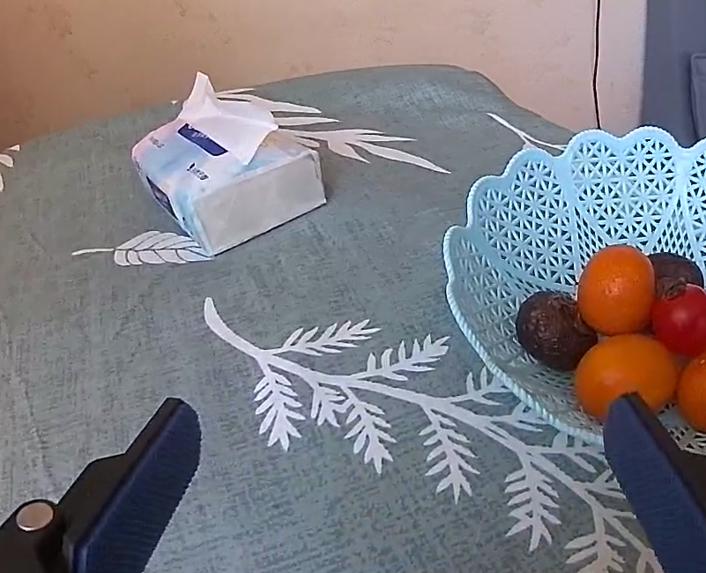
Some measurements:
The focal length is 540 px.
* **more distant: the tissue box located at (229,188) or the teal leaf-patterned tablecloth located at (55,374):** The tissue box
* **farthest of point (107,503) and the light blue lattice basket located at (672,188):** The light blue lattice basket located at (672,188)
* **d_depth(point (340,154), point (598,569)):** 0.27 meters
* **point (209,209) depth:** 0.31 meters
* **depth reading for point (669,368):** 0.19 meters
